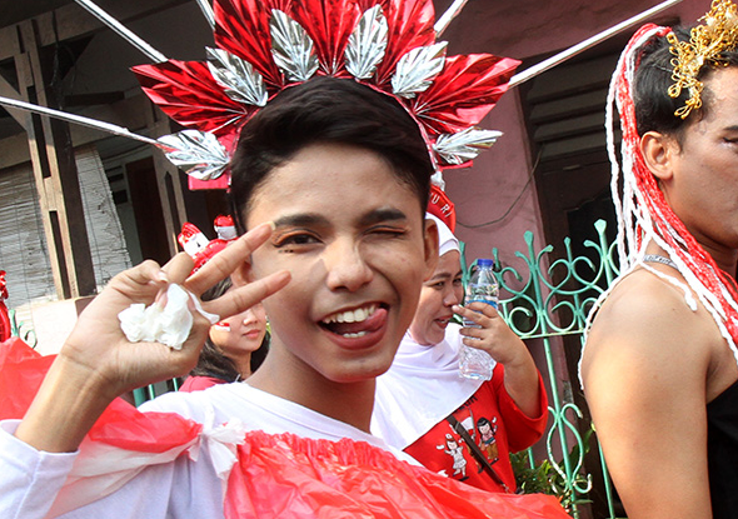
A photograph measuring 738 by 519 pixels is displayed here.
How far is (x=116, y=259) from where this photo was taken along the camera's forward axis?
24.1ft

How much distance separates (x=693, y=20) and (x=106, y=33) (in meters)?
3.72

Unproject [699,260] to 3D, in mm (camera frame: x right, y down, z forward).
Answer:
(575, 2, 2027)

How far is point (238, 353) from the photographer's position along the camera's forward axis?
2967 mm

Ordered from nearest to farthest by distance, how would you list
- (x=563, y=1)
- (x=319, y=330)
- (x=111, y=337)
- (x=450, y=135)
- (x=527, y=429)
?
(x=111, y=337), (x=319, y=330), (x=450, y=135), (x=527, y=429), (x=563, y=1)

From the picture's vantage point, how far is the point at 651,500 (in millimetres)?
1827

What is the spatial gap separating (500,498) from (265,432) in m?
0.34

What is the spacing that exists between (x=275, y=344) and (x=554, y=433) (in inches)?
161

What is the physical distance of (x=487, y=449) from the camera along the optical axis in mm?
2956

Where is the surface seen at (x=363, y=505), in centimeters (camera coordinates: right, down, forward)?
(-1, 30, 139)

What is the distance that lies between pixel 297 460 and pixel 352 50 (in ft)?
2.03

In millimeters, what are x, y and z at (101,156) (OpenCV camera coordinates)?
(-1906, -732, 7866)

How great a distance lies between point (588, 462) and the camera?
493 cm

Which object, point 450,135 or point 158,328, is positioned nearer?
point 158,328

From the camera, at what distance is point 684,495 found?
181 cm

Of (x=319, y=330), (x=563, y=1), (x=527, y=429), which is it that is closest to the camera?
(x=319, y=330)

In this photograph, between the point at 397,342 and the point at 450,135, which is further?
the point at 450,135

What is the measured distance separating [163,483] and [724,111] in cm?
127

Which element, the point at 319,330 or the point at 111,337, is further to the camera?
the point at 319,330

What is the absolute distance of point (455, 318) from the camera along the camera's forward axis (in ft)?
10.2

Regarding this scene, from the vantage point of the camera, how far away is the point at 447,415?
9.46ft

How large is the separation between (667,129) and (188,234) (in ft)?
8.04

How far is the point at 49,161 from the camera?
6.07 m
